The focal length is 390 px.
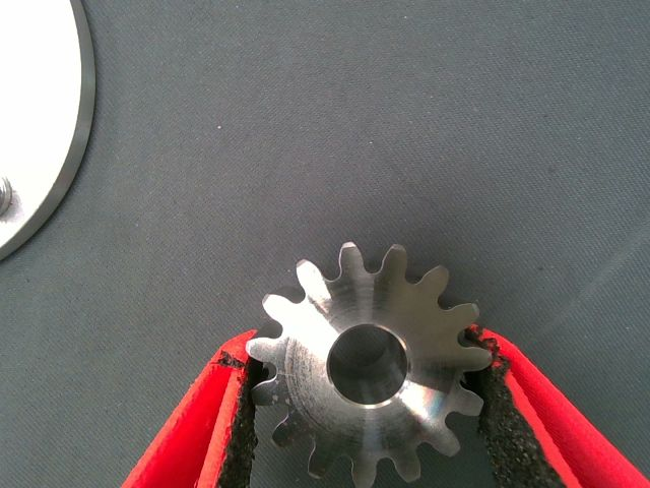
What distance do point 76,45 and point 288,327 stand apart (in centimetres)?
11.0

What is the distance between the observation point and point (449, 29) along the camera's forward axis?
123mm

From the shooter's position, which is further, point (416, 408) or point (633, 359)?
point (633, 359)

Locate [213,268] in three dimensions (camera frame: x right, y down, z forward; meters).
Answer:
(-0.038, 0.010, 0.127)

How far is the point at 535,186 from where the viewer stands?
0.125 metres

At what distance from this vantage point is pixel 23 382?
12.7 centimetres

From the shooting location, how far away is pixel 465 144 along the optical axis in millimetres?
124

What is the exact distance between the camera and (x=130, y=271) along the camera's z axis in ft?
0.412

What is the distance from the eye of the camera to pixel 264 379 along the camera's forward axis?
8.3cm

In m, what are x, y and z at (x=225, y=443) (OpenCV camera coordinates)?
(-0.017, 0.033, 0.063)

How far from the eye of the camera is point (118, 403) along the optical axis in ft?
0.419

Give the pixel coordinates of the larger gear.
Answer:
(367, 371)

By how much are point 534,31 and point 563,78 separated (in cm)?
1.8

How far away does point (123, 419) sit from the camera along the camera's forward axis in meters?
0.128

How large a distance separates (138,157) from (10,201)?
39mm

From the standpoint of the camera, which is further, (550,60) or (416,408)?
(550,60)

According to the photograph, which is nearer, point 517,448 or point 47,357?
point 517,448
